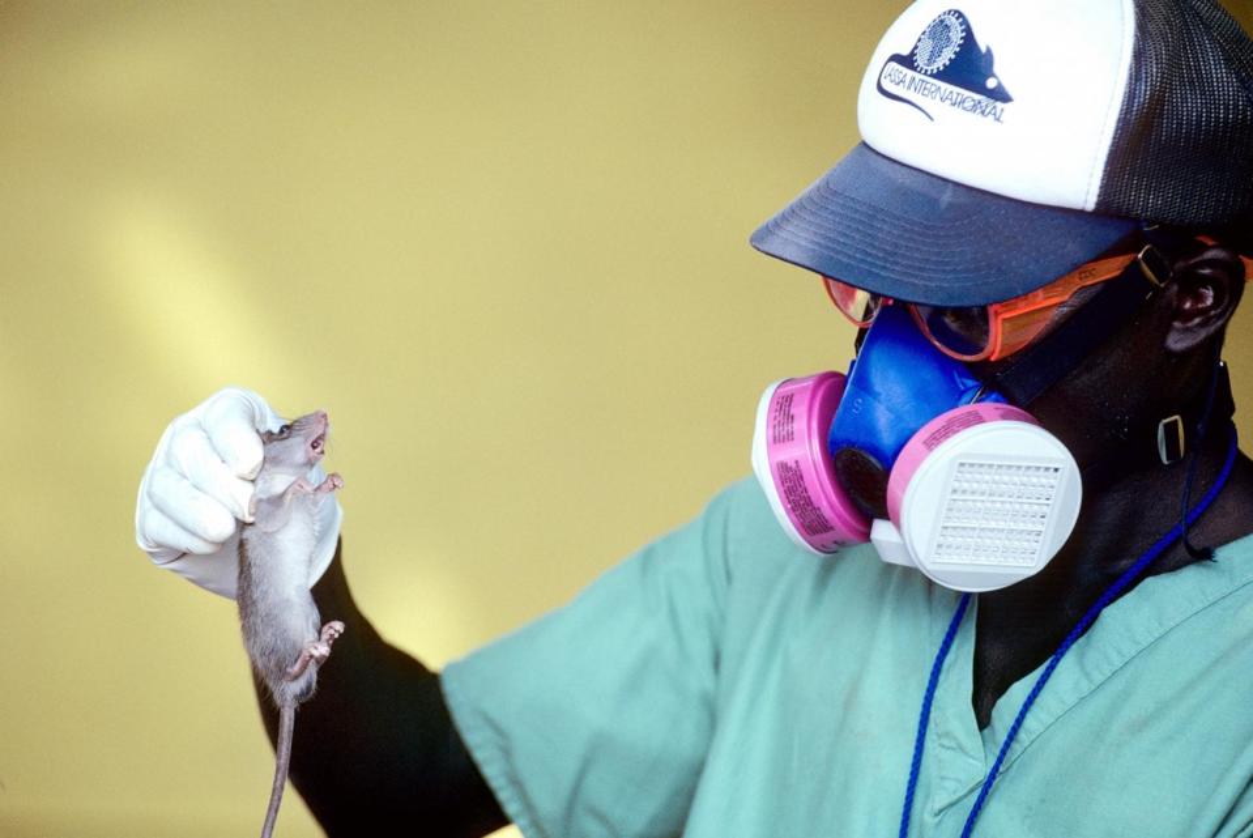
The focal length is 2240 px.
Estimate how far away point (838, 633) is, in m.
1.094
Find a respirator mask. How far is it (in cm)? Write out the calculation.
Pixel: (941, 437)
Endpoints: (780, 523), (1156, 284)
Size in the image = √((1156 - 780)² + (523 - 284)²) = 446 px
Physical size ≈ 19.6 cm
Depth = focal length × physical size / size in the image = 2240 × 19.6 / 446 = 98.4 cm
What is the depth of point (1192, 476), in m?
1.005
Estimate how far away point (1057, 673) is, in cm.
100.5
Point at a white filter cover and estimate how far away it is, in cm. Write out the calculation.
Pixel: (991, 506)
Endpoints: (915, 560), (1069, 451)
Size in the image = √((1069 - 915)² + (560 - 451)²) = 189 px
Physical size ≈ 8.1 cm
Depth = focal length × physical size / size in the image = 2240 × 8.1 / 189 = 96.0 cm
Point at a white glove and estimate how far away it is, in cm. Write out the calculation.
Pixel: (213, 492)
Endpoints: (200, 586), (229, 387)
Size in the image = √((229 - 200)² + (586 - 387)²) = 201 px
Physical size ≈ 9.5 cm
Depth = focal length × physical size / size in the image = 2240 × 9.5 / 201 = 105.9 cm
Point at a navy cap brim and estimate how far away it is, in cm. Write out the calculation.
Pixel: (930, 234)
Endpoints: (763, 224), (1129, 234)
Size in the image = √((1129 - 763)² + (234 - 224)²) = 366 px
Physical size ≈ 15.8 cm
Depth = focal length × physical size / size in the image = 2240 × 15.8 / 366 = 96.7 cm
